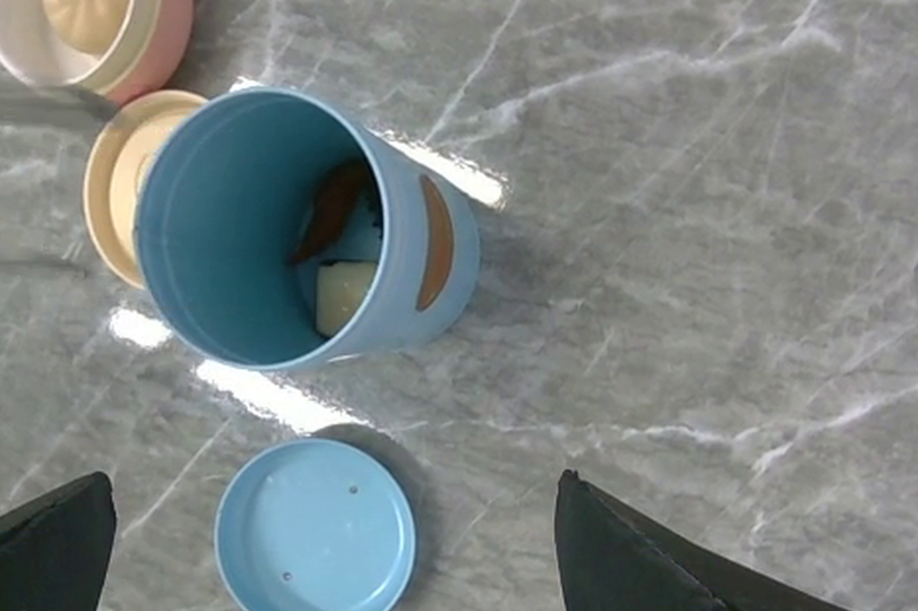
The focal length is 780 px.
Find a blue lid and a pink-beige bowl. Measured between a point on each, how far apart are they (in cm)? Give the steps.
Blue lid: at (313, 523), depth ≈ 44.9 cm
Pink-beige bowl: at (142, 57), depth ≈ 42.4 cm
Offset in the image plane ≈ 27.7 cm
Depth offset = 44.9 - 42.4 = 2.5 cm
Distance = sqrt(offset in the image plane^2 + depth offset^2) = sqrt(27.7^2 + 2.5^2) = 27.8 cm
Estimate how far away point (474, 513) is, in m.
0.43
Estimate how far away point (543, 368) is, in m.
0.41
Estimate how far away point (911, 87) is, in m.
0.34
